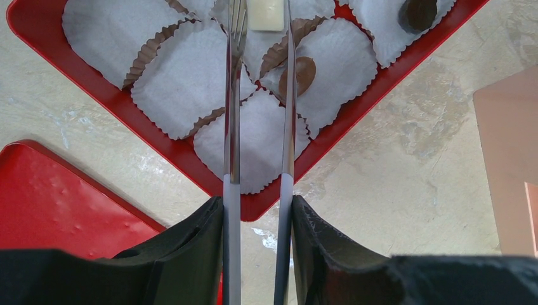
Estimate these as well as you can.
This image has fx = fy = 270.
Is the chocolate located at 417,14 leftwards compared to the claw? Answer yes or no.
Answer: No.
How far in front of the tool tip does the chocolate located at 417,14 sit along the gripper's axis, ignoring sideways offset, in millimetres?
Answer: About 142 mm.
